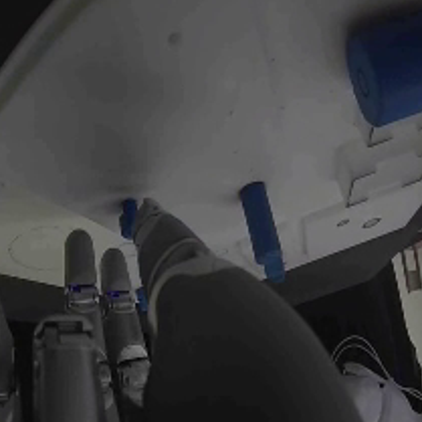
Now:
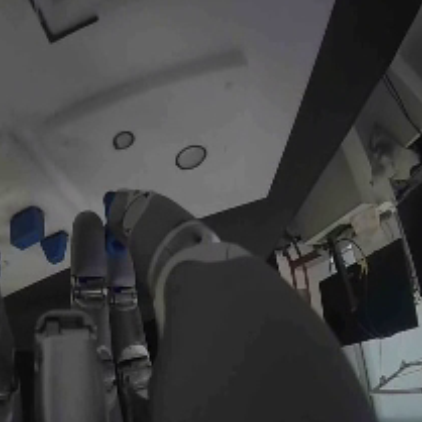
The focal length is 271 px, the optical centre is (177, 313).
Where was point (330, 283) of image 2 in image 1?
out of view
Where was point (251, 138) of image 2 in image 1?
[402, 204]
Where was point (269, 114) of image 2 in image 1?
[414, 193]
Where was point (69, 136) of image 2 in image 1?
[318, 221]
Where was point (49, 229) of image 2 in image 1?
[278, 261]
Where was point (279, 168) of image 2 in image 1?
[414, 212]
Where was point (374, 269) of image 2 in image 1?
out of view
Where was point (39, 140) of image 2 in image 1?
[301, 222]
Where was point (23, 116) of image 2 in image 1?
[299, 213]
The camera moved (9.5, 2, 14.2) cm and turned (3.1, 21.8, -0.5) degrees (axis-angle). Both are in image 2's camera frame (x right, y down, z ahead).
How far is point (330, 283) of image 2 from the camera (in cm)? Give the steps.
Same point in image 1: out of view, so can't triangulate
Depth ~ 135.9 cm
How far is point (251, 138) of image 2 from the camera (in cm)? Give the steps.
Same point in image 1: (402, 204)
Lens distortion: too large to triangulate
Depth ~ 17.8 cm
